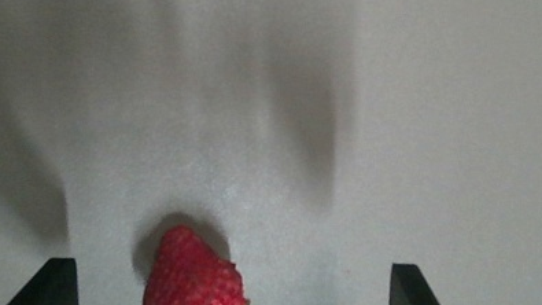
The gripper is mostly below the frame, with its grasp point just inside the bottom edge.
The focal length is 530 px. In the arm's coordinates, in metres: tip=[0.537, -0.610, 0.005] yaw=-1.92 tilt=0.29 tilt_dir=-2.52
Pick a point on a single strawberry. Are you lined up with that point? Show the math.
Single strawberry: at (192, 297)
Spot straight below the gripper: (234, 295)
Offset right in the image ≈ -0.013 m
Offset up in the image ≈ 0.007 m
Image right, in the arm's axes = (cos(yaw), sin(yaw)) = (cos(-1.92), sin(-1.92)) = (-0.342, -0.940)
Image up, in the arm's axes = (-sin(yaw), cos(yaw)) = (0.940, -0.342)
Move = offset right × image right + offset up × image up = -0.013 × (-0.342, -0.940) + 0.007 × (0.940, -0.342) = (0.011, 0.010) m
Goal = tip + move = (0.537, -0.610) + (0.011, 0.010) = (0.548, -0.600) m
Distance to move = √(0.011² + 0.010²) = 0.015 m
Lined up (within 0.02 m)? 0.015 < 0.02, so yes
